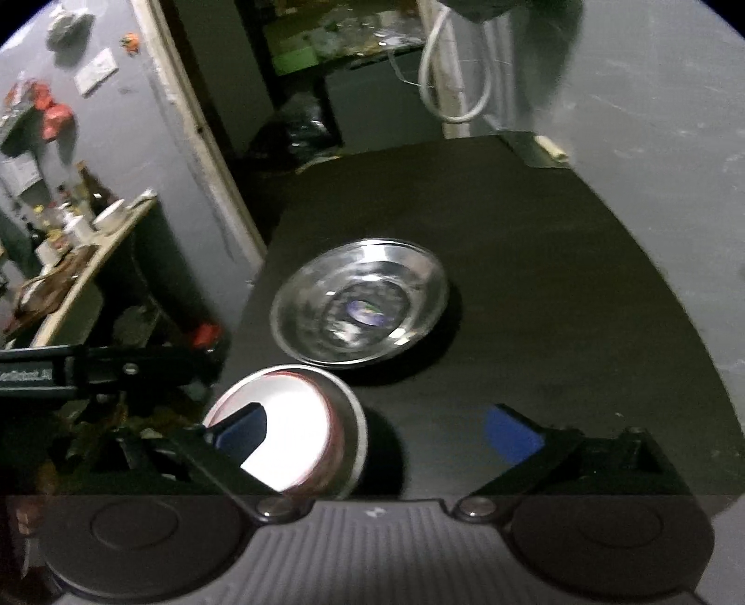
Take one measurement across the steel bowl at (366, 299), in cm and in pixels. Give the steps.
Real size ≈ 16.1 cm
Edge pixels: (271, 329), (446, 277)
Apparent size = √((446 − 271)² + (329 − 277)²) = 183 px
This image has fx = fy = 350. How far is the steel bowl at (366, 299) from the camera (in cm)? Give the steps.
Distance = focal length × real size / apparent size = 350 × 16.1 / 183 = 30.8 cm
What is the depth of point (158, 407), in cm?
101.7
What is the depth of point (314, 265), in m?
0.36
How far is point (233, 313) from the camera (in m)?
1.31
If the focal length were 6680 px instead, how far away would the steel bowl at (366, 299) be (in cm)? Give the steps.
Distance = focal length × real size / apparent size = 6680 × 16.1 / 183 = 587.7 cm
